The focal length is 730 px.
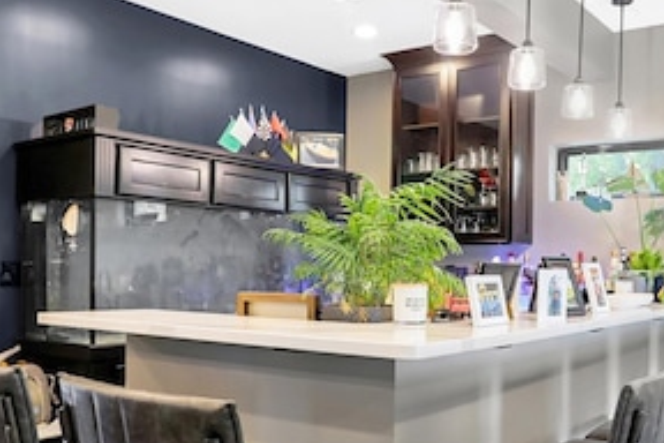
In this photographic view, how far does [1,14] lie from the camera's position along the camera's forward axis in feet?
13.3

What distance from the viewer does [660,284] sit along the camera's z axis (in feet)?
12.8

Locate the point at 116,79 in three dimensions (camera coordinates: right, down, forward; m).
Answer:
(-1.27, -0.84, 4.62)

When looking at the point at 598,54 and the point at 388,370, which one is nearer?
the point at 388,370

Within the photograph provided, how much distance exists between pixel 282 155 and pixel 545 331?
3482mm

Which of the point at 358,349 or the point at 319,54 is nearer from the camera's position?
the point at 358,349

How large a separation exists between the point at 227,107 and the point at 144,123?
71cm

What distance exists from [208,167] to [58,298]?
1.11 m

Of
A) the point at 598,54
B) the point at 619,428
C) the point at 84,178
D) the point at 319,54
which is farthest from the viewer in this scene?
the point at 319,54

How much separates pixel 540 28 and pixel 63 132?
2516 mm

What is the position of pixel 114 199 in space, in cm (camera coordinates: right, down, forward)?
(-109, -10, 387)

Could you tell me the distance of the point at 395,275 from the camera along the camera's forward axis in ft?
7.12

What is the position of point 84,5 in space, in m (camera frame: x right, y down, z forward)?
(-1.40, -1.22, 4.45)

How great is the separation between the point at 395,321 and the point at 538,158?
3.14 metres

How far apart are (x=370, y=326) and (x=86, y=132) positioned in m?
2.29

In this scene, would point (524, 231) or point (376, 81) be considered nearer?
point (524, 231)

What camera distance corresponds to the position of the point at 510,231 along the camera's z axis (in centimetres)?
484

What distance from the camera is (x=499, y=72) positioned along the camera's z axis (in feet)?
16.5

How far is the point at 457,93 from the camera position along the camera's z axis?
5.20 meters

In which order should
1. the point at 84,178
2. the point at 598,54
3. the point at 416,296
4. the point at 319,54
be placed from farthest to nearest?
the point at 319,54 > the point at 598,54 > the point at 84,178 > the point at 416,296

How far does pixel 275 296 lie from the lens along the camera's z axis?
2.44 meters

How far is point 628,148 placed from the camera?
4.68 metres

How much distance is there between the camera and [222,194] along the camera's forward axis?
448 cm
